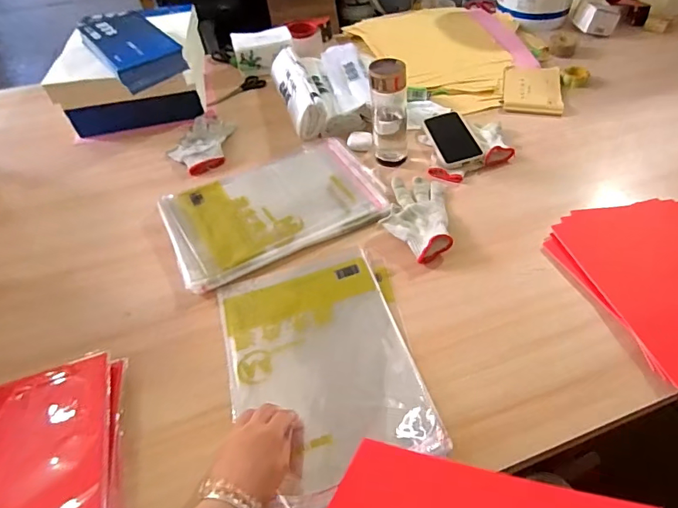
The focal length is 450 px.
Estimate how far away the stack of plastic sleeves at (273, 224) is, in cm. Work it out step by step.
Opposite edges: (174, 252), (379, 180)
Physical size across the line of sight ≈ 37.8 cm
Apparent size = √((379 - 174)² + (252 - 180)²) = 217 px
Depth = focal length · physical size / apparent size = 450 · 37.8 / 217 = 78.4 cm
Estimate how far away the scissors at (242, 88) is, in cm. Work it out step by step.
Opposite edges: (208, 104), (267, 82)
Physical size across the line of sight ≈ 15.0 cm
Apparent size = √((267 - 208)² + (104 - 82)²) = 63 px
Depth = focal length · physical size / apparent size = 450 · 15.0 / 63 = 107.1 cm
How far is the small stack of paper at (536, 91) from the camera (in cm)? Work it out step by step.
Opposite edges: (502, 91), (561, 91)
Physical size across the line of sight ≈ 14.1 cm
Apparent size = 561 - 502 = 59 px
Depth = focal length · physical size / apparent size = 450 · 14.1 / 59 = 107.5 cm
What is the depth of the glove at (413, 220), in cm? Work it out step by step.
Opposite edges: (418, 177), (418, 263)
Physical size across the line of sight ≈ 14.5 cm
Apparent size = 263 - 177 = 86 px
Depth = focal length · physical size / apparent size = 450 · 14.5 / 86 = 75.9 cm
